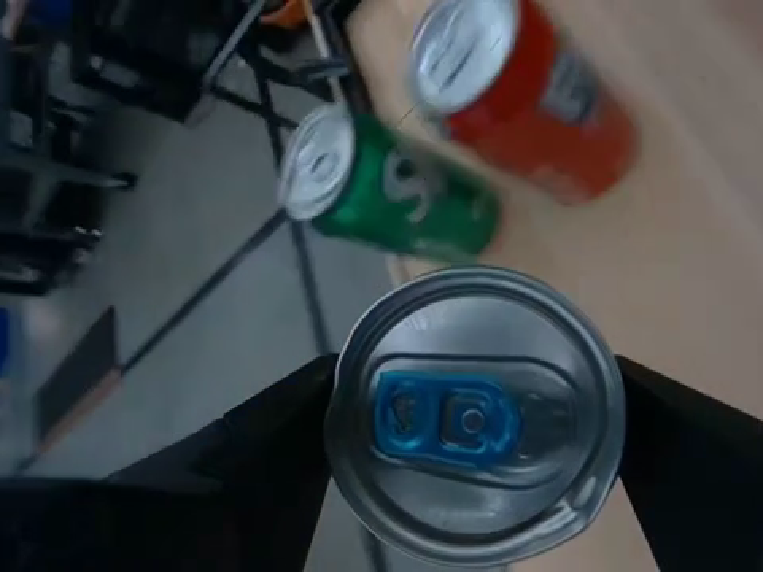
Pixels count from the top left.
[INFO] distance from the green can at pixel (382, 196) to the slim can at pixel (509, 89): 7.8 centimeters
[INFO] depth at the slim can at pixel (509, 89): 18.8 centimeters
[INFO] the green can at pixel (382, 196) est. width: 5.2 centimeters
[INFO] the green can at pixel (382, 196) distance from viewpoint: 23.9 centimeters
